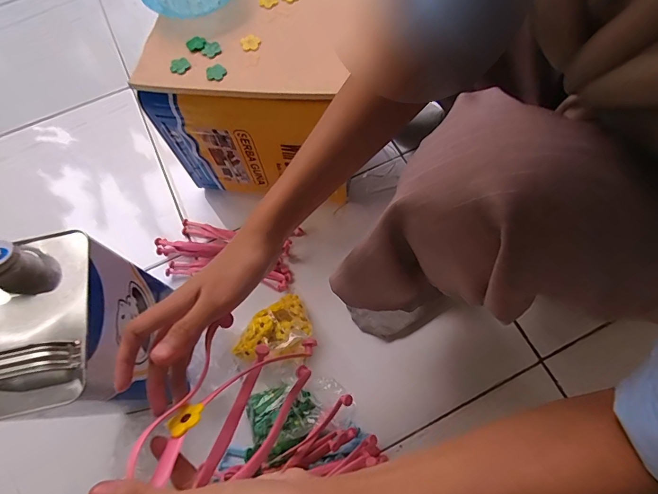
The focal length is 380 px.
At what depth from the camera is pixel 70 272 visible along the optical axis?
0.375 meters

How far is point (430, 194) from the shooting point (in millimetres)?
215

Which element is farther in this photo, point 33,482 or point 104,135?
point 104,135

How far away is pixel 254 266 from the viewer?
0.271 m

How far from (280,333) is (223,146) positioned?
0.269 metres

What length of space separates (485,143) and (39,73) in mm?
1229

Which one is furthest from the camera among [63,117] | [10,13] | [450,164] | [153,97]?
[10,13]

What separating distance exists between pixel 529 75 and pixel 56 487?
2.536ft

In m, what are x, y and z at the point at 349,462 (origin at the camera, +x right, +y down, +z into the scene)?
(0.024, 0.256, 0.447)

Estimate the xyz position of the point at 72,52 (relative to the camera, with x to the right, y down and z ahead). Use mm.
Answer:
(-673, -509, 991)

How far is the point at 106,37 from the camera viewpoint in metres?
1.018

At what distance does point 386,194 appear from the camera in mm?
595

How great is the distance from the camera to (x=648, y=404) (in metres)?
0.207

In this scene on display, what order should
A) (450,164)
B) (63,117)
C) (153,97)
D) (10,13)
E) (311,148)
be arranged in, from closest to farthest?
1. (450,164)
2. (311,148)
3. (153,97)
4. (63,117)
5. (10,13)

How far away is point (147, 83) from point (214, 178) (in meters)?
0.191

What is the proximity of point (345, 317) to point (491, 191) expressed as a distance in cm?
40.5

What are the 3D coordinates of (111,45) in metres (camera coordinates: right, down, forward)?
(-0.605, -0.559, 1.047)

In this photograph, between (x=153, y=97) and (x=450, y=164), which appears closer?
(x=450, y=164)

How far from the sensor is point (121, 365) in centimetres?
26.3

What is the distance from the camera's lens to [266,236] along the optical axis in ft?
0.907

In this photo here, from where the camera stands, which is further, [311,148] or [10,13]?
[10,13]

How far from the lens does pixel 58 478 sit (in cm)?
50.9

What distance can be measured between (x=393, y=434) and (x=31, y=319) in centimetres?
43.9
